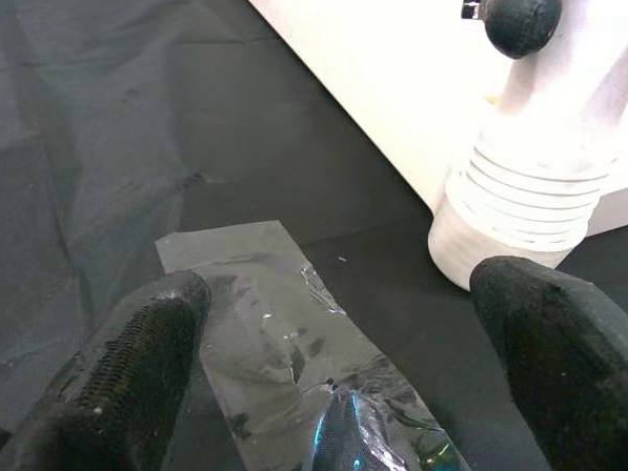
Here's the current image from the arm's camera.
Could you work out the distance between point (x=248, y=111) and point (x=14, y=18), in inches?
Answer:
~9.9 in
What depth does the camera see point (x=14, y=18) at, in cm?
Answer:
About 37.3 cm.
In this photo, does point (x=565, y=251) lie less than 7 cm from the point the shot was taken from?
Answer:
no
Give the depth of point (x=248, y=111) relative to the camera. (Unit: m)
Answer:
Approximately 0.303 m.
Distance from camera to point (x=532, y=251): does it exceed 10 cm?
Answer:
yes
